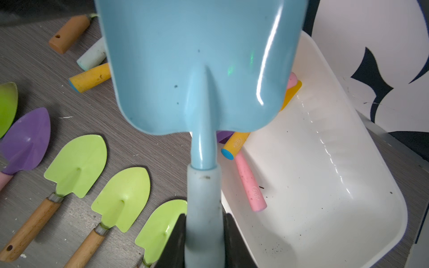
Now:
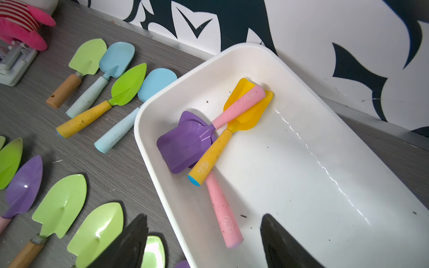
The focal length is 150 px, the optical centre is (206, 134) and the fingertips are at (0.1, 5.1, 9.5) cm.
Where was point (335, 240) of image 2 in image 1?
[325, 209]
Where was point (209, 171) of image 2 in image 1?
[241, 147]
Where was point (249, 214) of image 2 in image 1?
[267, 186]
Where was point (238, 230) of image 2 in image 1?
[263, 199]
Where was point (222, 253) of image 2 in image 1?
[242, 216]
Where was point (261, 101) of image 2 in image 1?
[291, 89]
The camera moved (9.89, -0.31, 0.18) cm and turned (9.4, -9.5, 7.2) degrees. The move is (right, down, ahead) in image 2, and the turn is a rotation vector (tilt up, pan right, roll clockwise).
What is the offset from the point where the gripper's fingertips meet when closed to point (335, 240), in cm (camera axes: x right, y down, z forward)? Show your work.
Same point in image 1: (325, 209)
Lens distortion: small
Corrected for the turn = (325, 209) rotated by (-9.4, 9.5, -7.2) degrees = (403, 238)
Shift in x = 403 - 335 = 68 px
Pixels from centre = 403 - 206 = 197 px
Depth = (focal length * move right - pixels from centre * move ahead) / shift = (150 * 9.89 - 197 * 0.18) / 68 = (1483.5 - 35.46) / 68 = 1448.04 / 68 = 21.3 cm
Right of the camera ≈ 18.3 cm
Down from the camera ≈ 14.1 cm
Offset = (right, down, depth) - fingertips = (18.3, 14.1, 21.3) - (0.1, 5.1, 9.5) = (18.2, 9.0, 11.8) cm
Would closing now pinch that exact spot? no
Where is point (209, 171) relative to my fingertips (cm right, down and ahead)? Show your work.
Same point in image 1: (241, 147)
Lens distortion: small
Corrected for the turn = (241, 147) rotated by (-9.4, 9.5, -7.2) degrees = (273, 167)
Shift in x = 273 - 209 = 64 px
Pixels from centre = 273 - 206 = 67 px
Depth = (focal length * move right - pixels from centre * move ahead) / shift = (150 * 9.89 - 67 * 0.18) / 64 = (1483.5 - 12.06) / 64 = 1471.44 / 64 = 23.0 cm
Right of the camera ≈ 0.4 cm
Down from the camera ≈ 5.2 cm
Offset = (right, down, depth) - fingertips = (0.4, 5.2, 23.0) - (0.1, 5.1, 9.5) = (0.3, 0.1, 13.5) cm
Would closing now pinch that exact spot? no
